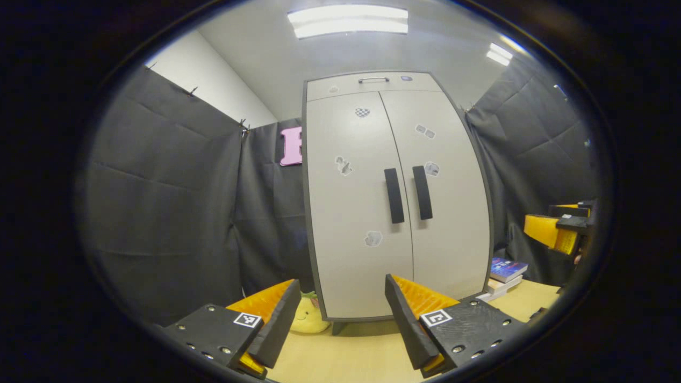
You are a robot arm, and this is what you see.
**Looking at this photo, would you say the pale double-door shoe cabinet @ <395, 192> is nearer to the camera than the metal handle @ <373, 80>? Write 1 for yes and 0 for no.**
1

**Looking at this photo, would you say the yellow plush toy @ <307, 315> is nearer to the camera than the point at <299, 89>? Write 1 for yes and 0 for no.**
1

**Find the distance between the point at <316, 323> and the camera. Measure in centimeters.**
46.0 centimeters

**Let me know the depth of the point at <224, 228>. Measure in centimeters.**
90.6 centimeters

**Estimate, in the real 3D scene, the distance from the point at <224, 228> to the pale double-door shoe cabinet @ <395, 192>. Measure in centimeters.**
104.3 centimeters

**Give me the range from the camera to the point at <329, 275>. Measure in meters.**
0.448 meters

